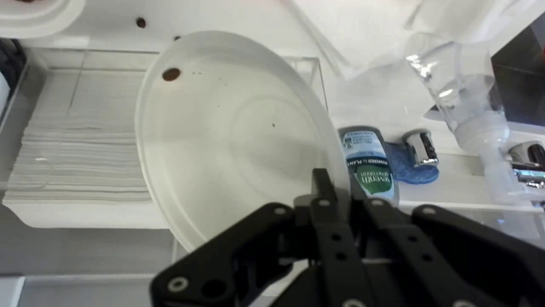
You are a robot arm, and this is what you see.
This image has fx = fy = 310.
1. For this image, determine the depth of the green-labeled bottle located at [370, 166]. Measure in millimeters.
around 457 millimeters
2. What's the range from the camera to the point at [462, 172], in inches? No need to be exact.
around 23 inches
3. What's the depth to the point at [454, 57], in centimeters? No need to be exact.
around 32 centimeters
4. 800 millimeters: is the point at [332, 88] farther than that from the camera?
no
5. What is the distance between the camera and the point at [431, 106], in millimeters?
around 458 millimeters
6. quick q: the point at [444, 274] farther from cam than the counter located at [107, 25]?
no
